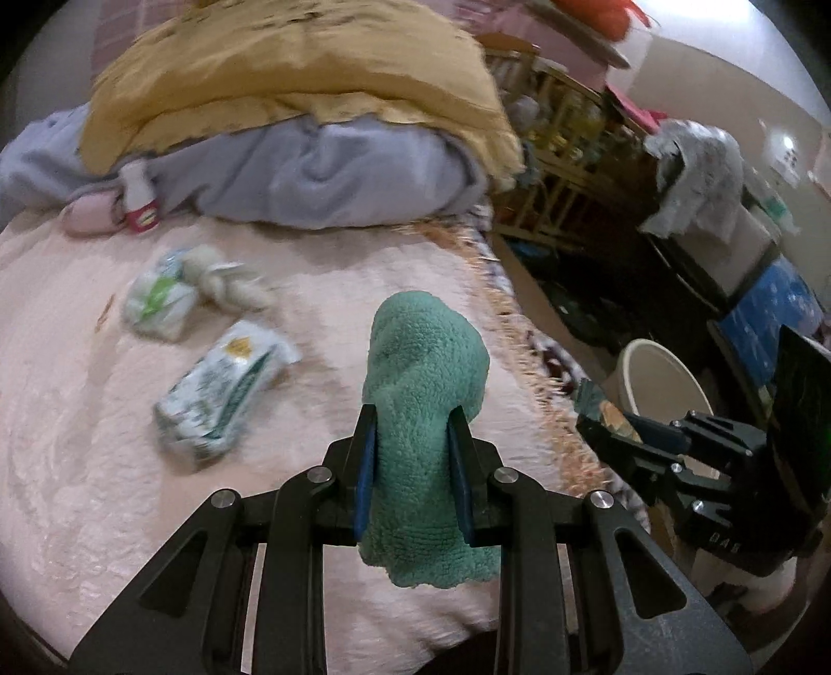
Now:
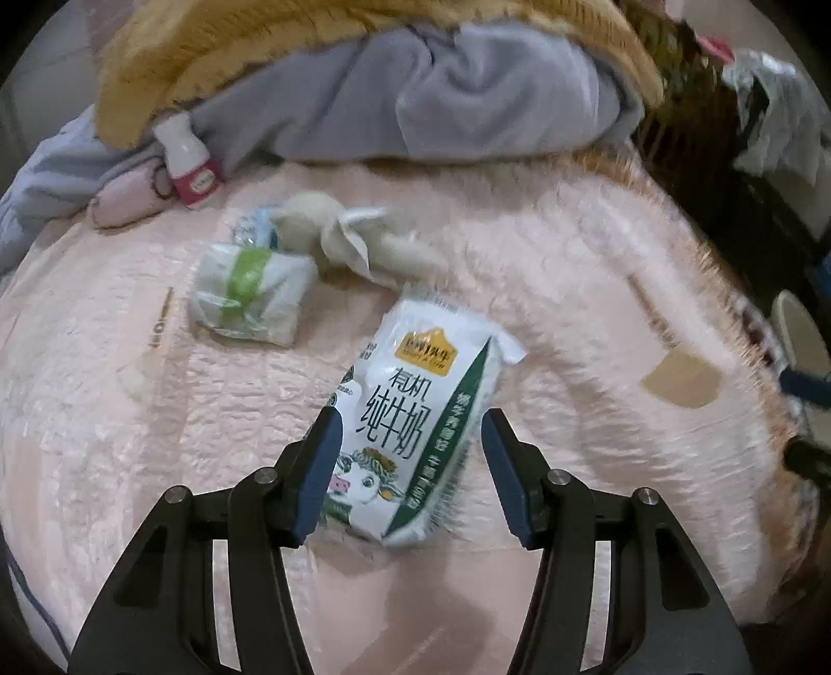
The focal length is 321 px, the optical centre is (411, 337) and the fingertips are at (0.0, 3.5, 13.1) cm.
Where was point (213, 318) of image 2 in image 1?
[136, 317]
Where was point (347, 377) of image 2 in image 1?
[199, 361]
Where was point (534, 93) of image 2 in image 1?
[366, 180]
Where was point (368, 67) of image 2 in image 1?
[261, 154]
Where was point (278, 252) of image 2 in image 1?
[180, 281]
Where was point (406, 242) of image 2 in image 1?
[247, 286]
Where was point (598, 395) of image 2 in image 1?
[341, 389]
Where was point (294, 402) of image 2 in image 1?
[171, 374]
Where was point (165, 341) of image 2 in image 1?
[105, 327]
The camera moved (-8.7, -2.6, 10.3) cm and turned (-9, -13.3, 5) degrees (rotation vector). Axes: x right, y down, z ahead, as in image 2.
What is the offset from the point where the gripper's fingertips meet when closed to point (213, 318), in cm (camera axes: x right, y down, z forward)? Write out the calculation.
Same point in image 1: (136, 317)
Lens distortion: too large to triangulate
Depth by eye: about 17.1 cm
Right of the camera: about -12.2 cm
Down from the camera: about -1.2 cm
Offset = (right, down, depth) - fingertips = (-12.2, -1.2, 17.1) - (0.0, 3.5, 13.1) = (-12.2, -4.7, 4.0) cm
Would the fingertips close on that exact spot? no
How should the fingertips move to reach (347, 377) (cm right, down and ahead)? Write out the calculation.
Same point in image 1: (199, 361)
Lens distortion: too large to triangulate
Depth by eye: about 15.4 cm
Right of the camera = (x - centre x) * depth / focal length = (347 - 411) * 15.4 / 321 = -3.1 cm
Down from the camera = (y - centre y) * depth / focal length = (377 - 337) * 15.4 / 321 = 1.9 cm
Offset = (right, down, depth) - fingertips = (-3.1, 1.9, 15.4) - (0.0, 3.5, 13.1) = (-3.1, -1.6, 2.3) cm
Would the fingertips close on that exact spot? no
